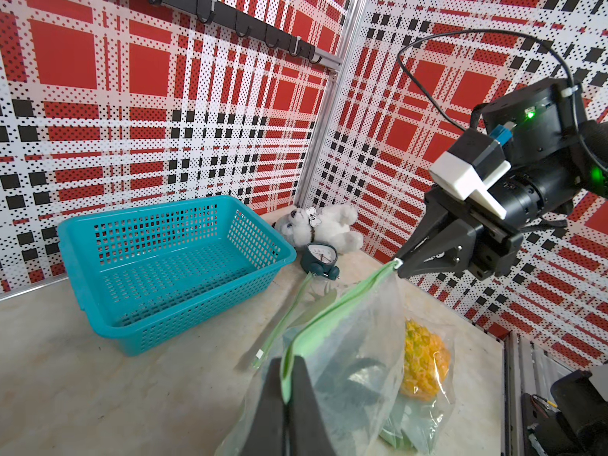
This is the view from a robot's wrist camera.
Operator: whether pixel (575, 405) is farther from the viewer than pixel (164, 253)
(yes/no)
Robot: No
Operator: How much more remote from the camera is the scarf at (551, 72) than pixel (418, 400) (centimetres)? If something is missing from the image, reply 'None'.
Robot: None
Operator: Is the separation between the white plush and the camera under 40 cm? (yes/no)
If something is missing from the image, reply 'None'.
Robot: No
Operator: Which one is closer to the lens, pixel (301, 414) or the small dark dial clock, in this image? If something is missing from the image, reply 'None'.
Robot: The nearer one is pixel (301, 414).
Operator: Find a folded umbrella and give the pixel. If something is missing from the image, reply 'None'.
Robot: None
